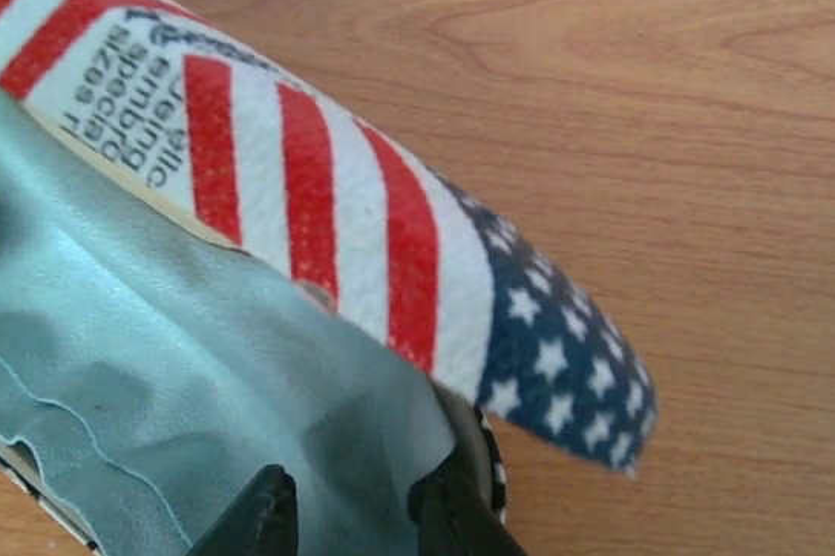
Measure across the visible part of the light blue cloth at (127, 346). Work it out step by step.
Real size: about 5.1 cm
Endpoints: (43, 475), (198, 240)
Apparent size = sqrt((198 - 43)^2 + (475 - 240)^2) = 282 px
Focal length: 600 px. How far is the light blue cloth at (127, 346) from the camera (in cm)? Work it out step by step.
Distance = focal length * real size / apparent size = 600 * 5.1 / 282 = 10.9 cm
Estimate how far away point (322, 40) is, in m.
0.144
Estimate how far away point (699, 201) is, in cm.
12.5
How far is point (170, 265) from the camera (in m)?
0.116
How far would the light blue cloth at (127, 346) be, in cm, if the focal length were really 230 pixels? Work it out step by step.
Distance = focal length * real size / apparent size = 230 * 5.1 / 282 = 4.2 cm
